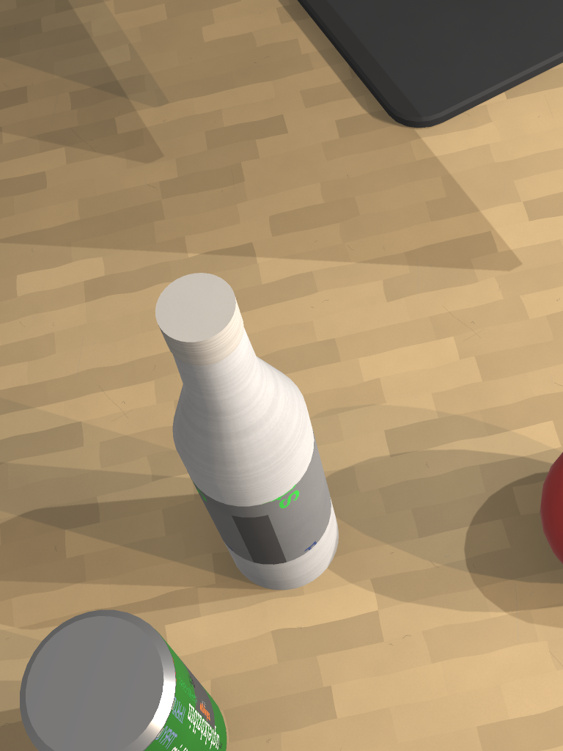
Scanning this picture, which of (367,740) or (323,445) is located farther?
(323,445)

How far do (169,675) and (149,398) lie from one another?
0.235 metres

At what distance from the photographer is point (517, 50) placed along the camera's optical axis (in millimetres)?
738

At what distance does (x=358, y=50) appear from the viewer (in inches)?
29.86

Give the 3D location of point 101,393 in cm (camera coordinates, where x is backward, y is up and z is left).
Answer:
(-66.4, -1.1, 10.8)

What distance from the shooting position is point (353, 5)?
78.1 cm

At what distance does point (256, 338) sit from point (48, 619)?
202 mm

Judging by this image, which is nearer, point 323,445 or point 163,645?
point 163,645

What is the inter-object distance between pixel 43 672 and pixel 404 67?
1.551ft

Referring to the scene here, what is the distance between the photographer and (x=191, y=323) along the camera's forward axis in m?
0.401

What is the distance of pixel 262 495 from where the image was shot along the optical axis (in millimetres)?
482

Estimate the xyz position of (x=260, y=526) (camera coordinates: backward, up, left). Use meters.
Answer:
(-0.510, -0.070, 0.010)

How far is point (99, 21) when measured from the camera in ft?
2.704

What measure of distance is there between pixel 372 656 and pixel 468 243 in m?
0.262

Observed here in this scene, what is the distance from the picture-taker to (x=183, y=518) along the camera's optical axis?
0.617 meters

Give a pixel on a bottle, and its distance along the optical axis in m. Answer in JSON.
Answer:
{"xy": [246, 439], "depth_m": 0.453}

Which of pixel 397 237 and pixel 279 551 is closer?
pixel 279 551

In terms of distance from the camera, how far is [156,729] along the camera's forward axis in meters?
0.443
